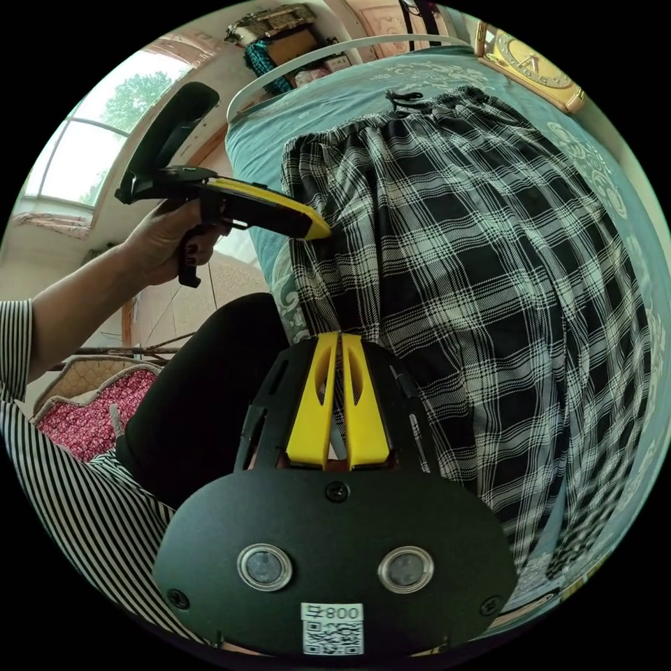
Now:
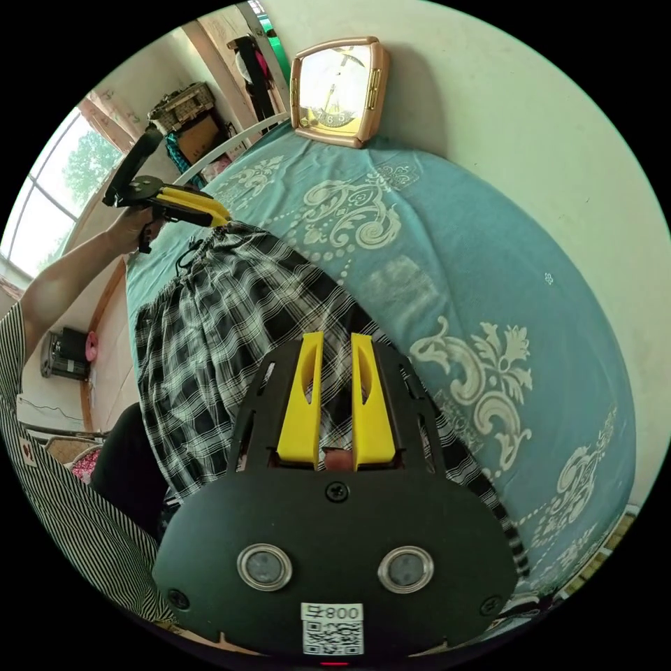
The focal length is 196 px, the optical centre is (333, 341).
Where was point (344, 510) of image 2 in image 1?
on the gripper
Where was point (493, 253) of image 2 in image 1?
out of view
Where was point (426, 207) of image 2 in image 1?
out of view
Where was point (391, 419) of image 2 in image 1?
on the gripper
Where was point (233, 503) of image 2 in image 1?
on the gripper
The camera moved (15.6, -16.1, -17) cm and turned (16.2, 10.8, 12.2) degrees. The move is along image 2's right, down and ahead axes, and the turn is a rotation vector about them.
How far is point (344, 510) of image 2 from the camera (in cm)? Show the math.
Match in image 1: it moves with the camera, so can't triangulate
Depth by eye ≈ 4.0 cm
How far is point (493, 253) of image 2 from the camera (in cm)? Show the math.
Match in image 1: out of view, so can't triangulate
Depth by eye ≈ 17.3 cm
